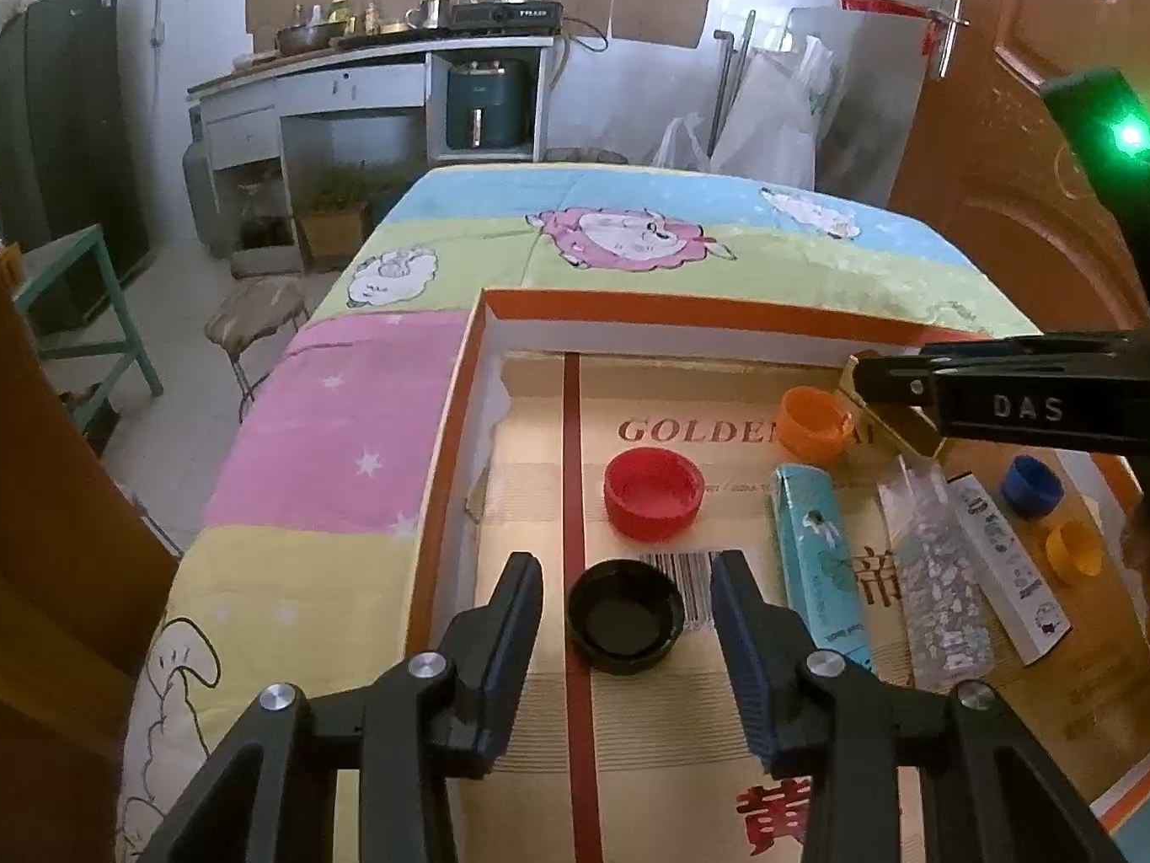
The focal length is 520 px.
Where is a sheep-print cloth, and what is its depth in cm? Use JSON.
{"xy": [296, 578], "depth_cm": 12.8}
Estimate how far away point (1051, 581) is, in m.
0.15
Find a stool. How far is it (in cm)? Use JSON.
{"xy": [254, 312], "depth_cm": 85.6}
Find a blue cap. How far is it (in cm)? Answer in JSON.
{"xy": [1030, 487], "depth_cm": 16.9}
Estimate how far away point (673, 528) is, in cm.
15.2
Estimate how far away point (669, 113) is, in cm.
164.1
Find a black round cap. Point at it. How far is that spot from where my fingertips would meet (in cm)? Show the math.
Where the fingertips would meet: pixel (629, 566), depth ≈ 13.1 cm
Black round cap: pixel (623, 613), depth ≈ 13.4 cm
Ahead = object depth − fingertip depth = 13.4 − 13.1 = 0.3 cm
Right of the fingertips ≈ -0.2 cm
Down from the fingertips ≈ 1.4 cm
Distance = √(ahead² + right² + down²) = √(0.3² + (-0.2)² + 1.4²) = 1.4 cm
